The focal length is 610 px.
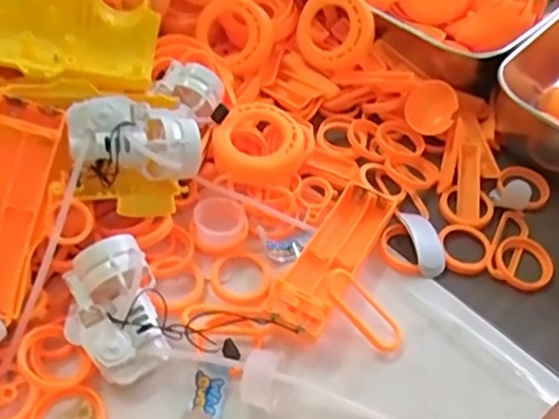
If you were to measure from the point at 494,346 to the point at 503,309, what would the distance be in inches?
1.22

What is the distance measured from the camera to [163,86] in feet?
1.265

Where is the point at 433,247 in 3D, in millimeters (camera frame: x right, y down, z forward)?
(93, 23, 364)

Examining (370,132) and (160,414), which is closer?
(160,414)

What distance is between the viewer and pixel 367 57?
1.461 feet

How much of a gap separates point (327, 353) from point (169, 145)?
14.2 centimetres

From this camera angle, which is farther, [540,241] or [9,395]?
[540,241]

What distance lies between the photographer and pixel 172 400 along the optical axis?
304mm

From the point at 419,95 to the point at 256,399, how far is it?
243 mm

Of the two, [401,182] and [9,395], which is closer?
[9,395]

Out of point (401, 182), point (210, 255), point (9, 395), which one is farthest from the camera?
point (401, 182)

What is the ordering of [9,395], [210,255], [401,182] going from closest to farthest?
1. [9,395]
2. [210,255]
3. [401,182]

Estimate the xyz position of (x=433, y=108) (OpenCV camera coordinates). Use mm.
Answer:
(108, -71, 425)

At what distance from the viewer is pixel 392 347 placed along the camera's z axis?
32.5 cm

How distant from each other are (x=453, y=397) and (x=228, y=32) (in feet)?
1.013

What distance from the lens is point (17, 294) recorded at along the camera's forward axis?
0.306 metres

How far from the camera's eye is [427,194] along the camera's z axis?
0.401 metres

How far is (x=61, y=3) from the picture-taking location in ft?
1.189

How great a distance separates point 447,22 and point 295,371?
0.322m

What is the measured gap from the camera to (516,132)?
1.359ft

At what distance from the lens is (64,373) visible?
0.312 metres

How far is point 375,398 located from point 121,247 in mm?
151

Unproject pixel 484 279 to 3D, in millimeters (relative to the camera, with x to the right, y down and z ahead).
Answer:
(124, 42, 364)
